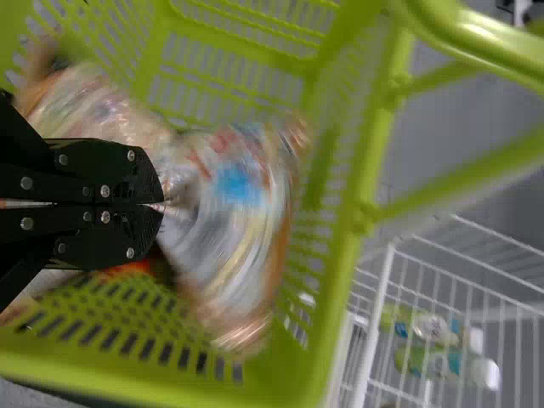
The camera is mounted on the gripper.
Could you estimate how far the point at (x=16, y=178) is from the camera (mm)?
About 95 mm
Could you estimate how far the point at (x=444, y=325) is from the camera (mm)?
About 527 mm
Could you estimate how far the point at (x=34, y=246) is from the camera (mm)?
About 105 mm
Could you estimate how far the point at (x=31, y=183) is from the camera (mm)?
About 100 mm
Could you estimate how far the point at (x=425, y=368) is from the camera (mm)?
About 512 mm
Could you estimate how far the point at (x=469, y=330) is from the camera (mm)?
About 521 mm
